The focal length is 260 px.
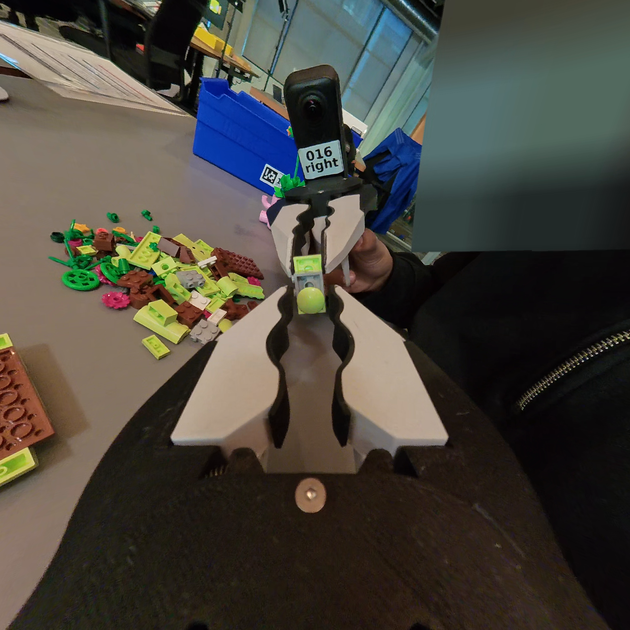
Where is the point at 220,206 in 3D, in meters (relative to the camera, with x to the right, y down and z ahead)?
(-0.129, -0.149, 0.363)

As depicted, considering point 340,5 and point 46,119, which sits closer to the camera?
point 46,119

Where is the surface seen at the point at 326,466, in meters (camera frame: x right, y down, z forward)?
(0.008, 0.101, 0.177)

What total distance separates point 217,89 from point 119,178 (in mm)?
322

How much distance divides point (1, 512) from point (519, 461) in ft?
0.813

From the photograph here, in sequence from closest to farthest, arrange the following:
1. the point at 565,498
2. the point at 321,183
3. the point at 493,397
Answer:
the point at 565,498, the point at 493,397, the point at 321,183

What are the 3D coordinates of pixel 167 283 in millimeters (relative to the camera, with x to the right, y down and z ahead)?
(-112, -24, 201)

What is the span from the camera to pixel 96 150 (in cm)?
29.8

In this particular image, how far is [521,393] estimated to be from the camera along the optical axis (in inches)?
7.09

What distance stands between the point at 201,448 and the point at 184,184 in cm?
38.7

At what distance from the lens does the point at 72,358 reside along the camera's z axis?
0.144 metres

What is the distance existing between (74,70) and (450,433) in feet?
2.310

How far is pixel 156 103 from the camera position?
1.725 ft

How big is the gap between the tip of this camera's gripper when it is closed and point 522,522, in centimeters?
12.2

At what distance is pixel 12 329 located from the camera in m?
0.140

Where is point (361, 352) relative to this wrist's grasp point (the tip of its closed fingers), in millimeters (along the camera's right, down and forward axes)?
(16, 27, -63)

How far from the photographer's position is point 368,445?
0.069 metres

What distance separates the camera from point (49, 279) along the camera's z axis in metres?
0.168

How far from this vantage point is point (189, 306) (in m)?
0.197

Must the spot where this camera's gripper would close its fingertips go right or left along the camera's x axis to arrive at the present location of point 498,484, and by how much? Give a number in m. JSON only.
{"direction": "right", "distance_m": 0.039}

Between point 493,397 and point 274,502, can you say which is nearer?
point 274,502

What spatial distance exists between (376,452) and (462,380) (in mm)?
207

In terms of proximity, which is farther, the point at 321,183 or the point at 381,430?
the point at 321,183

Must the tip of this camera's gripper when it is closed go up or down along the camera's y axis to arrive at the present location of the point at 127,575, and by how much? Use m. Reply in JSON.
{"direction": "down", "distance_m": 0.055}

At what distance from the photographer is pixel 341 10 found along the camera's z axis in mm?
4538

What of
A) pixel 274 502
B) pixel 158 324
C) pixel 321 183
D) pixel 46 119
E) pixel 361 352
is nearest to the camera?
pixel 274 502

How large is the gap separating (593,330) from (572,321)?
0.015 metres
